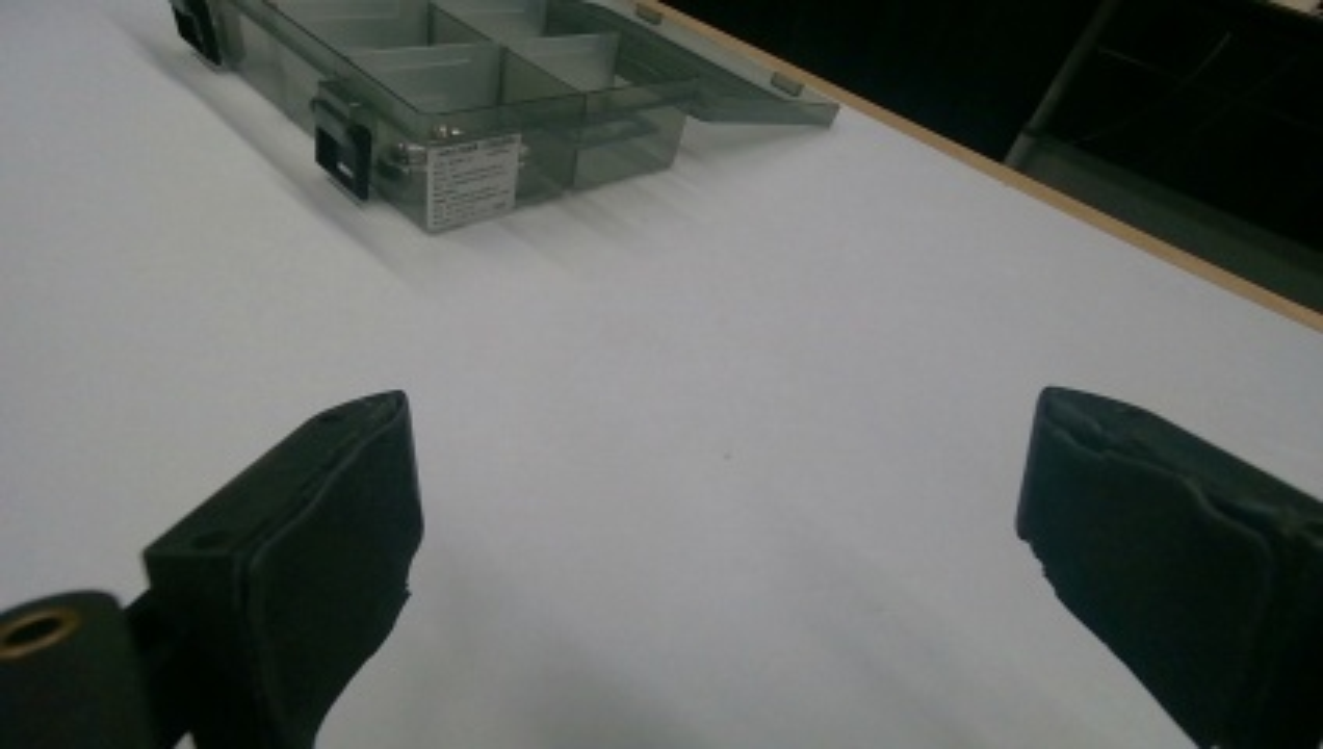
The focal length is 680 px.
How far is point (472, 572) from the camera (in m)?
0.141
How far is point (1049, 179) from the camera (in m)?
1.489
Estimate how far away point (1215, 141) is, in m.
1.338
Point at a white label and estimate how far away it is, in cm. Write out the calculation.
Pixel: (469, 166)
Edges: (474, 141), (474, 220)
Size in pixels = 220 - 141 = 79 px
Physical size ≈ 2.7 cm
Depth = focal length · physical size / size in pixels = 680 · 2.7 / 79 = 23.2 cm
